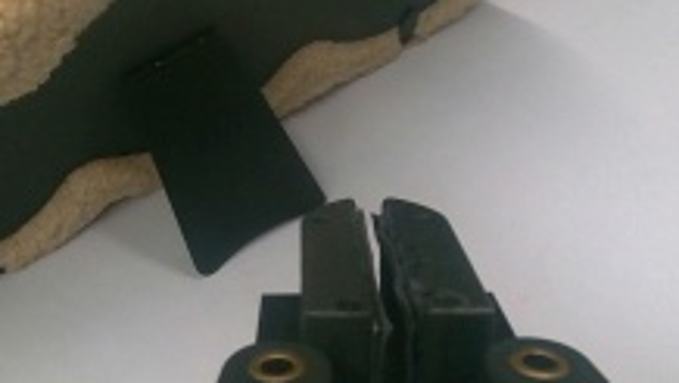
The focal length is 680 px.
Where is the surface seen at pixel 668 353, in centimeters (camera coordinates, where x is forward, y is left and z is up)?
(20.0, -9.6, -4.7)

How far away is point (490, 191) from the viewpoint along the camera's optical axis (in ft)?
0.78

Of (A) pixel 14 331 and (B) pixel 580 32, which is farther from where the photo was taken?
(B) pixel 580 32

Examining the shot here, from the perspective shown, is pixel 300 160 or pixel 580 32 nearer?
pixel 300 160

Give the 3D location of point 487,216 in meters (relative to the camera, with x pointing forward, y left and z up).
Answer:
(0.232, -0.050, -0.009)

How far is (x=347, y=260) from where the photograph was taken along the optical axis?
0.294ft

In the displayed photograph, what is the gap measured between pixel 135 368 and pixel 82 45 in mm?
101

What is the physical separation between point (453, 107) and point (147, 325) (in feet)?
0.45

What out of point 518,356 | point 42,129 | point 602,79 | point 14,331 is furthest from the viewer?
point 602,79

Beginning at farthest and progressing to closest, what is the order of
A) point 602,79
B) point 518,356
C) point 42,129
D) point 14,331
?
point 602,79 > point 14,331 > point 42,129 > point 518,356

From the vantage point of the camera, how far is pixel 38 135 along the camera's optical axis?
0.20m

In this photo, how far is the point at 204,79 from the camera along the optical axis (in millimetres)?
212

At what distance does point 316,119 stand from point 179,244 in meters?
0.07

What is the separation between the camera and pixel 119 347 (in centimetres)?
21.6

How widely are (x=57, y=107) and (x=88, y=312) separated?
7.3cm

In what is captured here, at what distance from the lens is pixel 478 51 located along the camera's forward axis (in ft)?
0.90

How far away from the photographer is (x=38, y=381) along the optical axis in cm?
21.1

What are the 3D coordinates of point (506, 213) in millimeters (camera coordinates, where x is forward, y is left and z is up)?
(232, -56, -8)

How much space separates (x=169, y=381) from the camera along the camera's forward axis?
0.21 m

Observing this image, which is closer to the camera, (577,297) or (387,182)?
(577,297)

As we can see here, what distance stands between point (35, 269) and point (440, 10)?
0.18m

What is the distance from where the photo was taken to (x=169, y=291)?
0.741 feet

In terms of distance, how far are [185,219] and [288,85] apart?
2.47 inches
